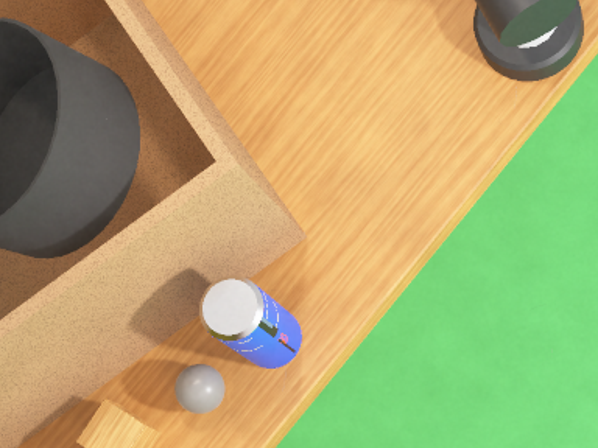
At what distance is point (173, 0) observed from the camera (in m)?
1.564

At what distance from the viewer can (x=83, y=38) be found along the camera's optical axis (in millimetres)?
1574

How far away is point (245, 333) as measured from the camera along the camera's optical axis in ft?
4.351

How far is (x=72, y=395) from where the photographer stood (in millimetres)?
1464

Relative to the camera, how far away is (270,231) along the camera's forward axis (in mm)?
1414

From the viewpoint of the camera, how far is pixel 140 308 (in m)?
1.391

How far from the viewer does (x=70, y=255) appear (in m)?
1.521

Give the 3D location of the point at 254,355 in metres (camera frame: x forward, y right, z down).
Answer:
(1.388, -0.036, 0.108)

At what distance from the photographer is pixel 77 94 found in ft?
4.127

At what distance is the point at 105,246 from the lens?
1277 millimetres
